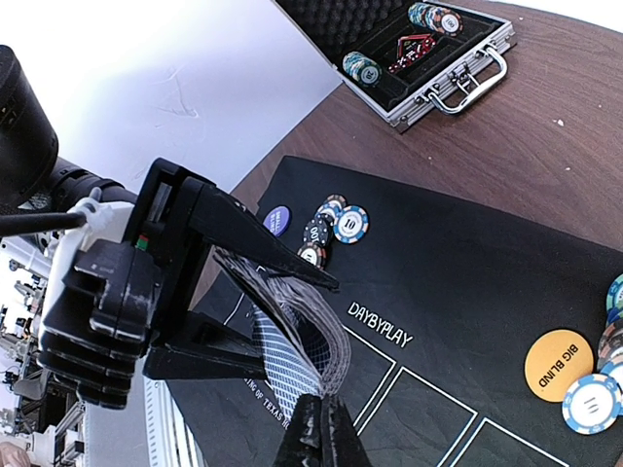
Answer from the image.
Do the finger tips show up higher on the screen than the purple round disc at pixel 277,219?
No.
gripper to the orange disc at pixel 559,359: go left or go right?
Right.
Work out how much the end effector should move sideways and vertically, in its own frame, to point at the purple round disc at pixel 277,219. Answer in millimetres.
51mm left; 69mm down.
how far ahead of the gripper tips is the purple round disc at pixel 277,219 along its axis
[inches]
13in.
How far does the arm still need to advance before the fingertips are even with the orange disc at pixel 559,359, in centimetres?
5cm.
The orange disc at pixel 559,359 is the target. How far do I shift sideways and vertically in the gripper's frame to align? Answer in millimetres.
157mm right; 55mm down.
